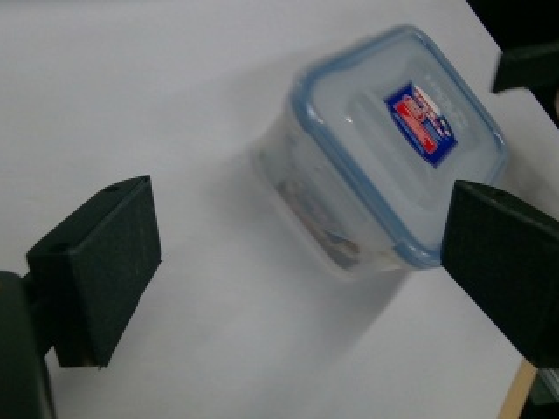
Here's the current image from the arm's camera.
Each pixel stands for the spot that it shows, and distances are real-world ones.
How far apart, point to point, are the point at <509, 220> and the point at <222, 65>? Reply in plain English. Straight-line distance, the point at <509, 220> to the point at <222, 65>: 6.2 inches.
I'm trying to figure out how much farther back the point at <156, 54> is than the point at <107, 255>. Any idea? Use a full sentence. Compared with the point at <107, 255>, the point at <156, 54> is farther from the lens by 3.9 inches.
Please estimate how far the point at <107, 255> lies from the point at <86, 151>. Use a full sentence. The real-world distance between the point at <107, 255> and the point at <86, 151> is approximately 3.2 inches.
